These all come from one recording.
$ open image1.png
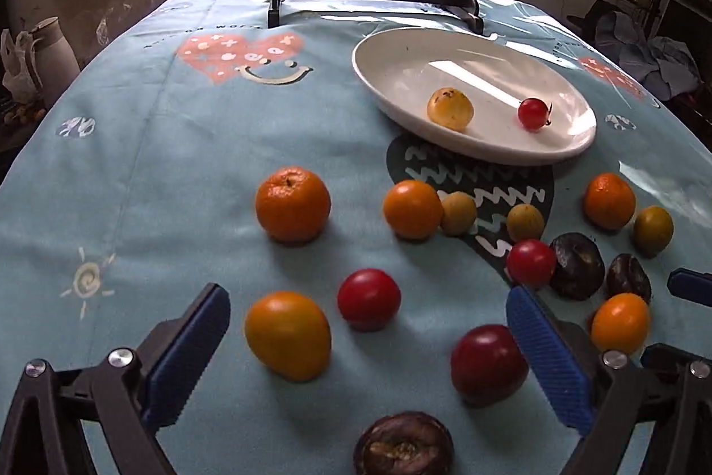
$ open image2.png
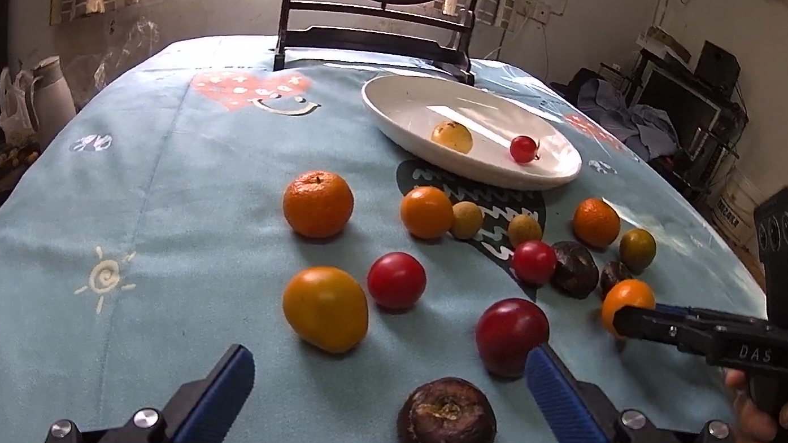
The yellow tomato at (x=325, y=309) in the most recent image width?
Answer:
Around 42 mm.
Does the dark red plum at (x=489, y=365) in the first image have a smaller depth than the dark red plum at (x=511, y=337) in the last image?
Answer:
Yes.
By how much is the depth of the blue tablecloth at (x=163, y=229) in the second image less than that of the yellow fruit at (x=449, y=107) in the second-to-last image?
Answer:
77 mm.
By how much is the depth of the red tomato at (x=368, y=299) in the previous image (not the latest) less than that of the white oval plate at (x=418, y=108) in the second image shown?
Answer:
252 mm.
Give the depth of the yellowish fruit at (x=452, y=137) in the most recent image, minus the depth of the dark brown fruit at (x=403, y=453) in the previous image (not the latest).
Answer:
185 mm.
